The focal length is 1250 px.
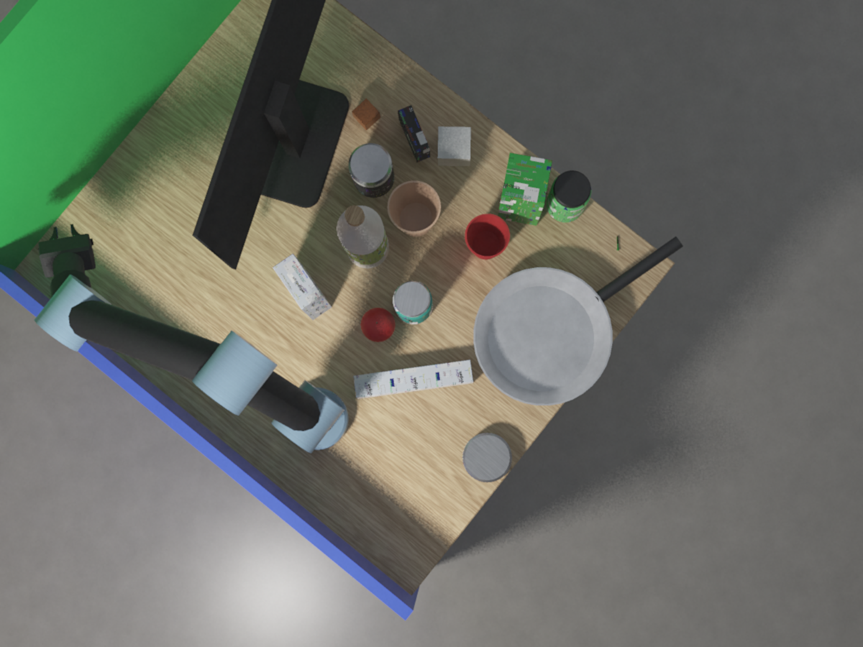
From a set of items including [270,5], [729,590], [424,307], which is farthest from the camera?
[729,590]

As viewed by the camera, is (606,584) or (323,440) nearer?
(323,440)

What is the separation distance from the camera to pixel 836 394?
9.350 feet

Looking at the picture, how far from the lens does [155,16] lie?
2.02 metres

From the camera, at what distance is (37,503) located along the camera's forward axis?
2856mm

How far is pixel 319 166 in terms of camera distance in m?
2.23

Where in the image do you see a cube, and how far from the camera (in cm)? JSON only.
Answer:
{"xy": [454, 146], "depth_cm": 218.1}

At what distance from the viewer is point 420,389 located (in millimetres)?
2182

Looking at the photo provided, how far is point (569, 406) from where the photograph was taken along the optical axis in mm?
2858

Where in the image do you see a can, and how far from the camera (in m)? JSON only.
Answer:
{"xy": [371, 170], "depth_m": 2.125}

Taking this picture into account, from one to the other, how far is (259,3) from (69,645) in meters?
1.51

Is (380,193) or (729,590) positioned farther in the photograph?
(729,590)

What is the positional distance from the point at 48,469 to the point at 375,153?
48.89 inches

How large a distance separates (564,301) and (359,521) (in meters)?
0.53

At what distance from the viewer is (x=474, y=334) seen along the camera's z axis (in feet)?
7.08

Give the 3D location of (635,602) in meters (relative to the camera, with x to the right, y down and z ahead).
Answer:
(0.458, 0.628, 2.809)

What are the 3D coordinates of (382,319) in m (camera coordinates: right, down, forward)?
(-0.085, -0.007, 2.154)

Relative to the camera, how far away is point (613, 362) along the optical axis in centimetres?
286.6

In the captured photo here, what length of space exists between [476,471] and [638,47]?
4.187ft
